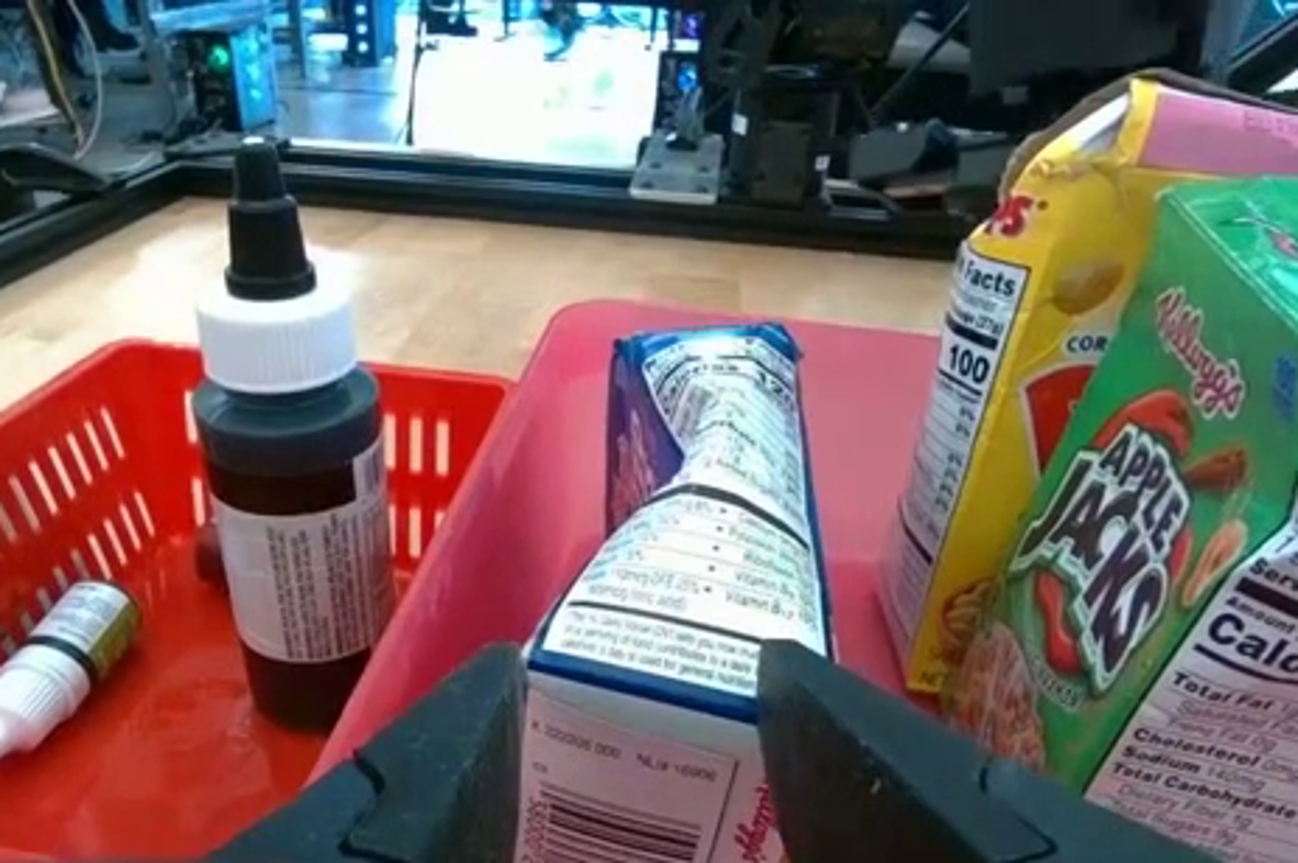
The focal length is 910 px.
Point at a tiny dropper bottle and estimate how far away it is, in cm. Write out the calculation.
Location: (40, 668)
Opposite edges: (16, 651), (80, 705)
Span in the image = √((80 − 16)² + (705 − 651)²) = 84 px
Actual span ≈ 1.8 cm
Depth = focal length × actual span / span in the image = 910 × 1.8 / 84 = 19.5 cm
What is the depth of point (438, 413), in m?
0.23
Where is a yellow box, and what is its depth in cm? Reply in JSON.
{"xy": [1019, 365], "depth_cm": 17.2}
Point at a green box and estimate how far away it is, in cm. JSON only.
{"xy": [1246, 533], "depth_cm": 10.4}
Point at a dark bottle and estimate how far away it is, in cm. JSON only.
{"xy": [292, 480], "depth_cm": 16.0}
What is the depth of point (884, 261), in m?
0.50
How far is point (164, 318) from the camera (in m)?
0.40
